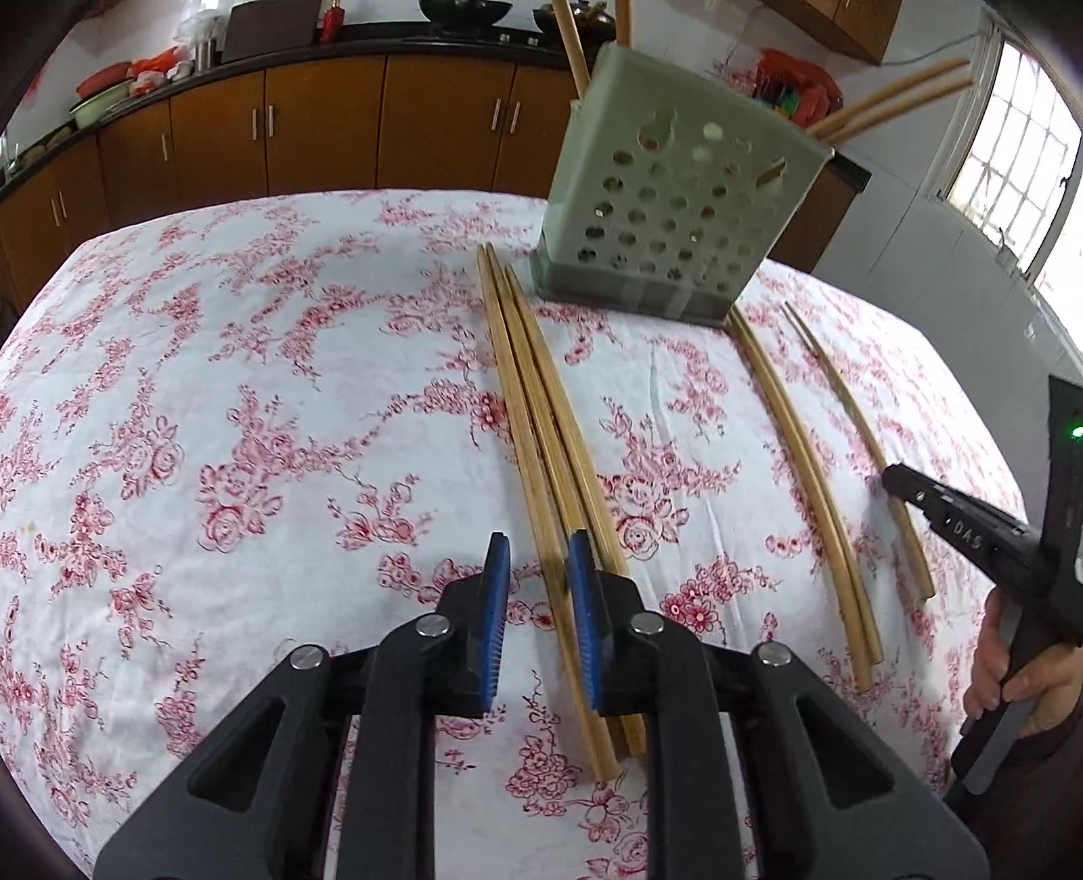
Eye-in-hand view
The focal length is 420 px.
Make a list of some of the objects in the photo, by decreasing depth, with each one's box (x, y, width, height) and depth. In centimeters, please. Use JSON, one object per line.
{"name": "wooden cabinet", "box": [491, 66, 86, 132], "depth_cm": 97.4}
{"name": "wooden cabinet", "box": [377, 56, 138, 134], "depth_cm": 93.1}
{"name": "wooden chopstick", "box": [729, 306, 146, 386], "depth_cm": 18.0}
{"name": "green plastic utensil holder", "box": [531, 43, 302, 283], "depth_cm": 16.6}
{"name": "wooden chopstick", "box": [504, 265, 142, 492], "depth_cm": 13.7}
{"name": "wooden chopstick", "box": [477, 246, 143, 534], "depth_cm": 9.4}

